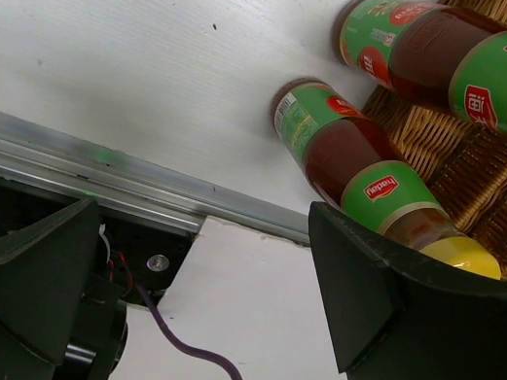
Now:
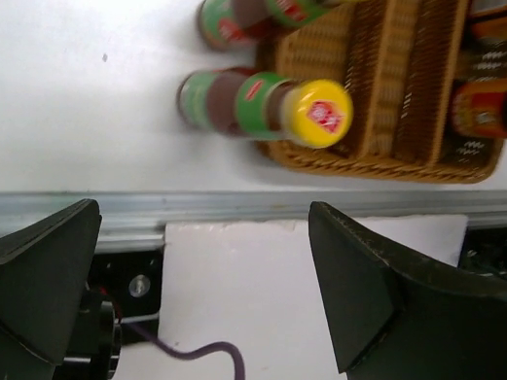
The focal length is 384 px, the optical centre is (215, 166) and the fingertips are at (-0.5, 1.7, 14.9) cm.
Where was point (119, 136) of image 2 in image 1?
[195, 115]
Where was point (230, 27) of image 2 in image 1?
[376, 63]
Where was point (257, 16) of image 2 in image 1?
[422, 78]
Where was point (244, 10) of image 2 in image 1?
[411, 63]
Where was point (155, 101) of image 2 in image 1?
[248, 92]
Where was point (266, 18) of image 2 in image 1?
[430, 87]
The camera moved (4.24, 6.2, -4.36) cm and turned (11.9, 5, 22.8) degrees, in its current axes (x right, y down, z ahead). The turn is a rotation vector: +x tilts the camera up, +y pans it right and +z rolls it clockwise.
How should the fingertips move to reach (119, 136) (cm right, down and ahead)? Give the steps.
Same point in image 1: (195, 115)
Lens distortion: small
Without the rotation = (195, 115) rotated by (-11.9, -5, -22.8) degrees = (159, 211)
Parallax in y = 211 - 136 = 75 px
Pixels from centre = 211 - 166 = 45 px
Depth = (focal length * move down - pixels from centre * move ahead) / parallax = (384 * 6.2 - 45 * (-4.36)) / 75 = (2380.8 - (-196.2)) / 75 = 2577 / 75 = 34.4 cm
Right of the camera = (x - centre x) * depth / focal length = (119 - 215) * 34.4 / 384 = -8.6 cm
Down from the camera = (y - centre y) * depth / focal length = (136 - 166) * 34.4 / 384 = -2.7 cm
Offset = (right, down, depth) - fingertips = (-8.6, -2.7, 34.4) - (-0.5, 1.7, 14.9) = (-8.1, -4.4, 19.5) cm
If I closed now, would that point be between the fingertips? no
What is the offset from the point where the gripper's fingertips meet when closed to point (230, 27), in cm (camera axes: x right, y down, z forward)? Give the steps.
Same point in image 1: (376, 63)
Lens distortion: small
Without the rotation = (376, 63) rotated by (-11.9, -5, -22.8) degrees = (299, 101)
Parallax in y = 101 - 27 = 74 px
Pixels from centre = 101 - 166 = -65 px
Depth = (focal length * move down - pixels from centre * move ahead) / parallax = (384 * 6.2 - (-65) * (-4.36)) / 74 = (2380.8 - 283.4) / 74 = 2097.4 / 74 = 28.3 cm
Right of the camera = (x - centre x) * depth / focal length = (230 - 215) * 28.3 / 384 = 1.1 cm
Down from the camera = (y - centre y) * depth / focal length = (27 - 166) * 28.3 / 384 = -10.2 cm
Offset = (right, down, depth) - fingertips = (1.1, -10.2, 28.3) - (-0.5, 1.7, 14.9) = (1.6, -11.9, 13.4) cm
If I closed now, would that point be between the fingertips? no
